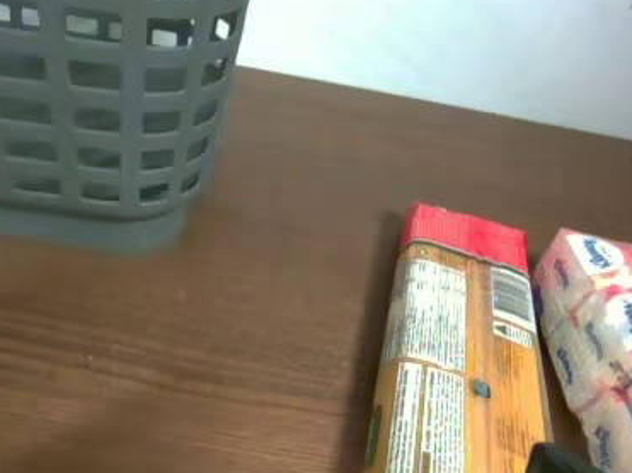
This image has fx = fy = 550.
- In an unaltered print of this photo, which half, left or right, should you tell a friend to check for the long red-ended pasta packet at column 457, row 422?
= right
- Were the long red-ended pasta packet at column 457, row 422 dragged directly toward the gripper, would it drift right or left in this view?
= left
